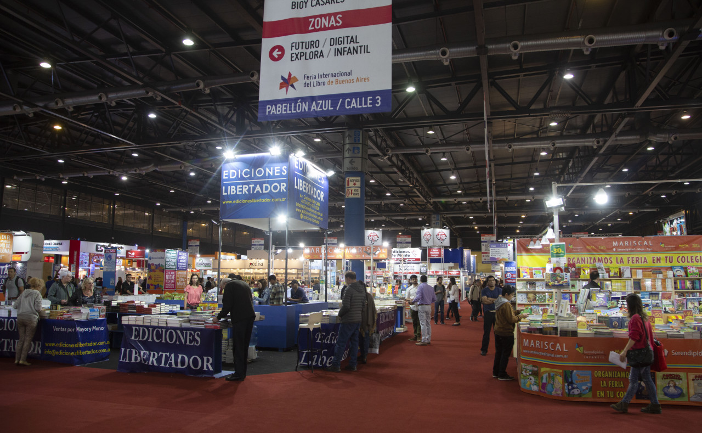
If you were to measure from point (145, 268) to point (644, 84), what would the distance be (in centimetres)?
2360

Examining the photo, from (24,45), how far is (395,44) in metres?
7.97

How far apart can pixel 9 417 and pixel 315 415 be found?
3.04 meters

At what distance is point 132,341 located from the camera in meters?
6.66

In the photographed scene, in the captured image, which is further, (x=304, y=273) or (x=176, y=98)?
(x=304, y=273)

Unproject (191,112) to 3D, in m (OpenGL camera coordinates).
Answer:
(-4.43, 2.88, -12.23)

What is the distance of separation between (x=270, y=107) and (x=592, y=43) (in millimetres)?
5910

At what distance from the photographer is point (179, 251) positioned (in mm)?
19234

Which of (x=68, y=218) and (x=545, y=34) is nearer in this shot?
(x=545, y=34)

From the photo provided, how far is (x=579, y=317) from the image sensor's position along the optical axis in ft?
20.7

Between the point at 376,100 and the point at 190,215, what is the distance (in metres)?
30.2

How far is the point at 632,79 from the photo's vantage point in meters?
9.34

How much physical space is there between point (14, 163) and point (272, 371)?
1732cm

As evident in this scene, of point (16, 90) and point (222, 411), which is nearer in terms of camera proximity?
point (222, 411)

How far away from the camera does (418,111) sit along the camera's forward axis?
1329 cm

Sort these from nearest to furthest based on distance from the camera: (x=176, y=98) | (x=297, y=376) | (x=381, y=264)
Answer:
(x=297, y=376)
(x=176, y=98)
(x=381, y=264)

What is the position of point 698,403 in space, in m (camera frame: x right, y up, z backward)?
(3.98, -2.13, -5.03)

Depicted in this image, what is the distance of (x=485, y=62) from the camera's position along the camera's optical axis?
801cm

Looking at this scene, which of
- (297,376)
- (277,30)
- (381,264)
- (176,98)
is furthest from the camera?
(381,264)

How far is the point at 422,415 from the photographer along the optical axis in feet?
15.4

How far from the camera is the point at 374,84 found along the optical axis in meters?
3.46

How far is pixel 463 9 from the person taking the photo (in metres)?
7.56

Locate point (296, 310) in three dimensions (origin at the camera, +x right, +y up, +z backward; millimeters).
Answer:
(-1112, -1922, -8969)
